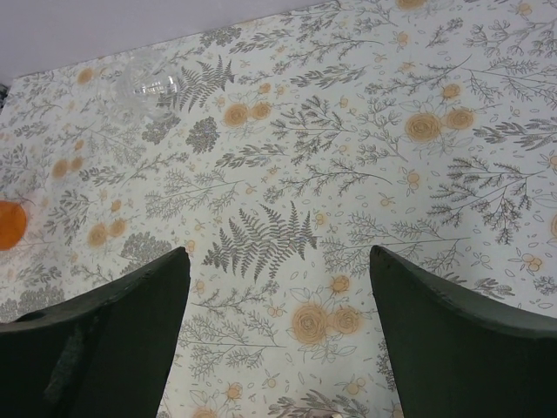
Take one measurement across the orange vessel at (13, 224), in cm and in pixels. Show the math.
Actual size ≈ 7.8 cm
Edge pixels: (13, 202), (13, 246)
Apparent size = 246 - 202 = 44 px
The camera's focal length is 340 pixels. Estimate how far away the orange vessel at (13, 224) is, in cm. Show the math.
Depth = focal length * actual size / apparent size = 340 * 7.8 / 44 = 60.3 cm
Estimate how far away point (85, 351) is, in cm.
7.1
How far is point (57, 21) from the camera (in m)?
0.596
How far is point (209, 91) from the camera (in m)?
0.544
